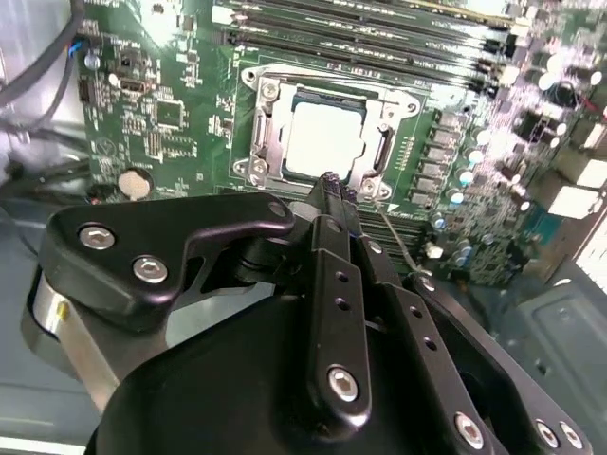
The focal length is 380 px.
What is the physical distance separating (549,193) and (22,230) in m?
0.335

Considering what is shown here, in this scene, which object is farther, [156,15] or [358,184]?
[358,184]

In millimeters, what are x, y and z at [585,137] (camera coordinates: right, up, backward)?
(161, 50, -211)

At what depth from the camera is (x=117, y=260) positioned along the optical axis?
0.226ft

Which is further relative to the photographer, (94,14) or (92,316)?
(94,14)

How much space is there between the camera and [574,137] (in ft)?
0.716

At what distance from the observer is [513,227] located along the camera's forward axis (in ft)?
0.842

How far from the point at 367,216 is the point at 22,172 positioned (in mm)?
240

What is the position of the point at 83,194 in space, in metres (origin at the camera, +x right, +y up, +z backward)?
(-0.157, 0.022, -0.268)

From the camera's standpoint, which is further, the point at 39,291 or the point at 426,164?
the point at 426,164

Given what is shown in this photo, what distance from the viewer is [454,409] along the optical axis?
0.067 meters

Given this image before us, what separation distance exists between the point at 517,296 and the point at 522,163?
0.096 m

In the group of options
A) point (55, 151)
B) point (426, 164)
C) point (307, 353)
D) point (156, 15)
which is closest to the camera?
point (307, 353)

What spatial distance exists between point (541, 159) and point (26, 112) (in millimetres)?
325

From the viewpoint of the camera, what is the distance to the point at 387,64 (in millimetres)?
204

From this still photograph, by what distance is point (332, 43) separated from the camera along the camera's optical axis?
198 mm

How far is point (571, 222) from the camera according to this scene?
0.758ft

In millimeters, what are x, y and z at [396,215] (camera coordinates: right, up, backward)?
(64, 7, -254)

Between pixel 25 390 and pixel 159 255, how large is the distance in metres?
0.139

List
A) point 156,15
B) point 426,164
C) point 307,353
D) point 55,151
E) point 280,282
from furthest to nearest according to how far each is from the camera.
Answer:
point 55,151
point 426,164
point 156,15
point 280,282
point 307,353

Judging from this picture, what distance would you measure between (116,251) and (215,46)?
167 millimetres

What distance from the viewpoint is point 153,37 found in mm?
201

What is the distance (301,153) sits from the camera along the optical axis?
224 millimetres
